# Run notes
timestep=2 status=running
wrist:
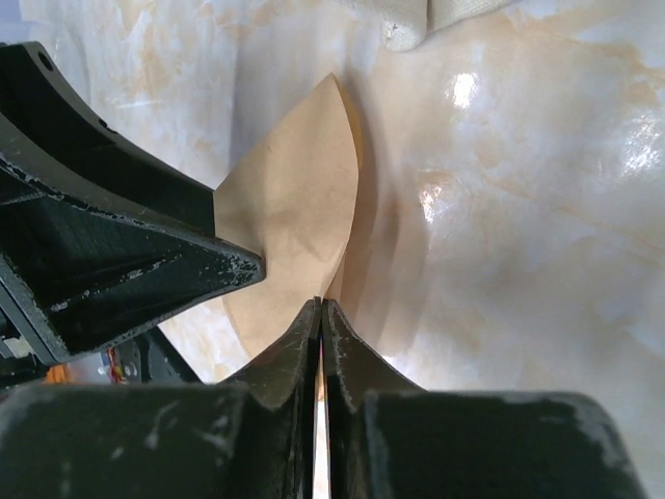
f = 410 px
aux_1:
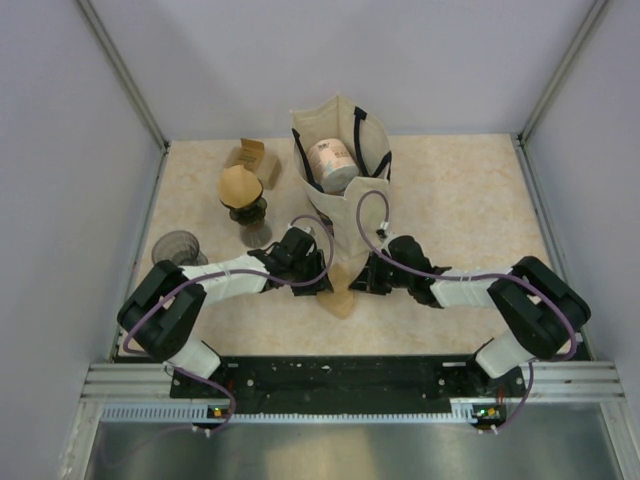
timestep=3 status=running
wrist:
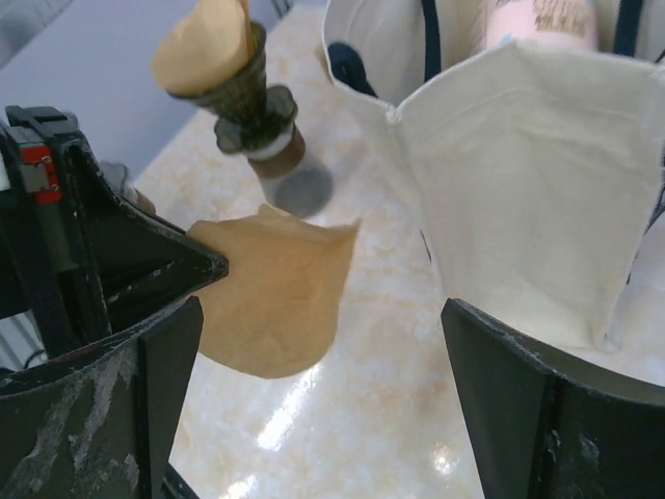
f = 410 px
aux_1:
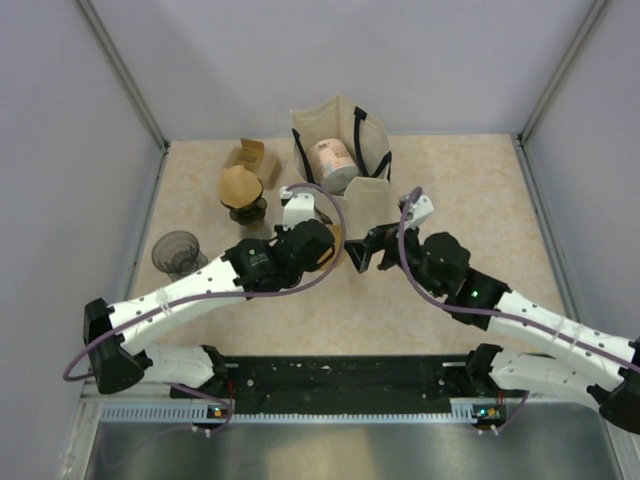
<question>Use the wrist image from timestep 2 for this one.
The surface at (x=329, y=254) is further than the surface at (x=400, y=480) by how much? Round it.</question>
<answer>12 cm.</answer>
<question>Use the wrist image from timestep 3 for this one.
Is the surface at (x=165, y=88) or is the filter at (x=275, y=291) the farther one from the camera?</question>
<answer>The surface at (x=165, y=88).</answer>
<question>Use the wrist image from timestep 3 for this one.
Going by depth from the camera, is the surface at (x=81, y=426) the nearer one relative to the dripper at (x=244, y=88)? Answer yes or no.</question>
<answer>Yes</answer>
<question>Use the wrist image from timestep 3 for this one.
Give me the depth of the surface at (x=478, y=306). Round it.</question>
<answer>36 cm, roughly.</answer>
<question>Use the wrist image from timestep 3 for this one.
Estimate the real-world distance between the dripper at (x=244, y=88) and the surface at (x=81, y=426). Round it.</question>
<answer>approx 33 cm</answer>
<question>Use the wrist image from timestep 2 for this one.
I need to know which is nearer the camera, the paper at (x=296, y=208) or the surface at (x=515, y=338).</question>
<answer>The surface at (x=515, y=338).</answer>
